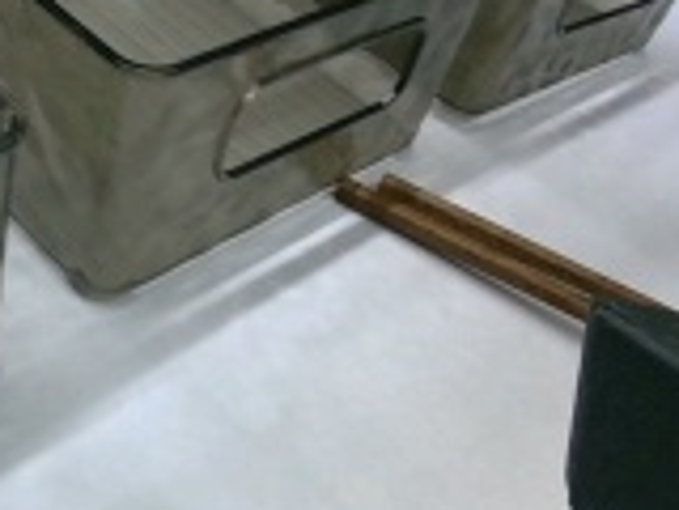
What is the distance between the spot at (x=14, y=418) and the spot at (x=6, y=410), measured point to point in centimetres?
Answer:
0.3 cm
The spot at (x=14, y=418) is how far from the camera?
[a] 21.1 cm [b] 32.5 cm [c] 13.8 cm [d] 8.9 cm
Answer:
a
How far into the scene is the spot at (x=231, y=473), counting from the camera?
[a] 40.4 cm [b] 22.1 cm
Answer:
b
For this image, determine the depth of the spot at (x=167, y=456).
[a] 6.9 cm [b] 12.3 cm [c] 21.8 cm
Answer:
c
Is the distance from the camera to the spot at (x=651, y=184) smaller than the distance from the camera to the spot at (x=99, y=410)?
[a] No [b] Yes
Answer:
a
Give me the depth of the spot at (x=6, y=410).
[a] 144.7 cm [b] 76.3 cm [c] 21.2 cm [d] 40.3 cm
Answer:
c
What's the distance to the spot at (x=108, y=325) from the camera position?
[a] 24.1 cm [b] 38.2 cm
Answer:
a
